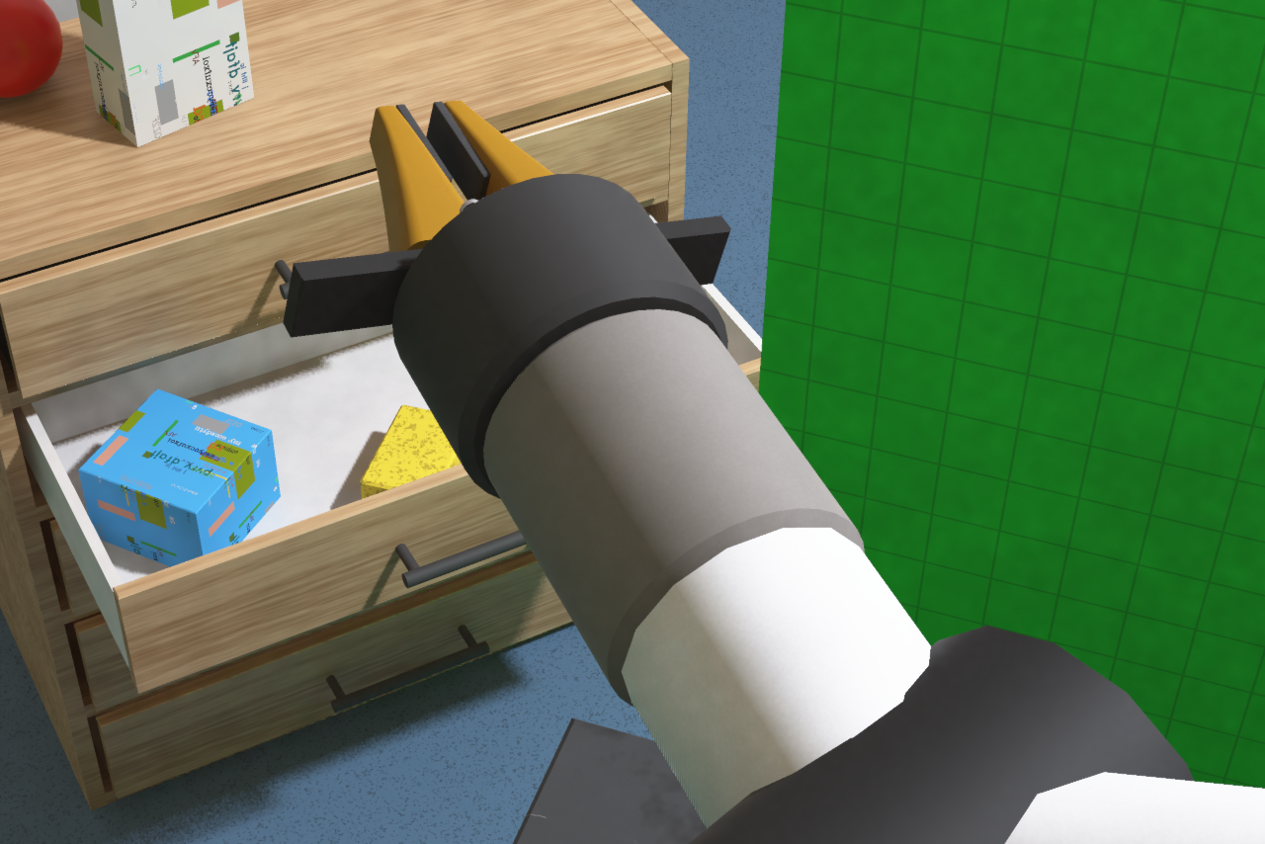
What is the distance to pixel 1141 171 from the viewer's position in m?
0.903

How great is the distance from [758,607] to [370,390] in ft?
4.300

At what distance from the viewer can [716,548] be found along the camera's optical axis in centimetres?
41.3

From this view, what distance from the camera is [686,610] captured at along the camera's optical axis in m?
0.409

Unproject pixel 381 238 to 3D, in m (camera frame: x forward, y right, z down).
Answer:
(1.586, -0.182, -0.133)

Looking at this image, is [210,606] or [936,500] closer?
[936,500]

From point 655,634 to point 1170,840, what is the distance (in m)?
0.106

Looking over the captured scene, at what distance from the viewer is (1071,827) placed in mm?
360

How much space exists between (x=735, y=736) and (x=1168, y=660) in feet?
2.396

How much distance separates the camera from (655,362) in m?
0.442

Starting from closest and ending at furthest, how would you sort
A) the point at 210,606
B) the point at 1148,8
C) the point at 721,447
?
1. the point at 721,447
2. the point at 1148,8
3. the point at 210,606

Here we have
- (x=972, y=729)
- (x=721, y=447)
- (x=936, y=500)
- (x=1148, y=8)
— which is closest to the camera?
(x=972, y=729)

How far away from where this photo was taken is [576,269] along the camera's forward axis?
0.455 metres

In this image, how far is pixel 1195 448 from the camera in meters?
0.988

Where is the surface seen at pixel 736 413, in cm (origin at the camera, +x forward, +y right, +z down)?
(43.7, 2.1, -0.2)

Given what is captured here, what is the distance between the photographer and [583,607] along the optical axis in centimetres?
43.0

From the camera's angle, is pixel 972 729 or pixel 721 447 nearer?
pixel 972 729

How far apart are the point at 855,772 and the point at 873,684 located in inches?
0.89

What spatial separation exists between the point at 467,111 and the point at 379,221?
1.052m

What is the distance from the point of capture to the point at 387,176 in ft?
1.688

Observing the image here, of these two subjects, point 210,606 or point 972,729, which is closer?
point 972,729

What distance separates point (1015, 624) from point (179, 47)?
29.75 inches

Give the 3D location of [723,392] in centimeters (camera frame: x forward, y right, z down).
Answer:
(44.1, 1.8, -0.6)
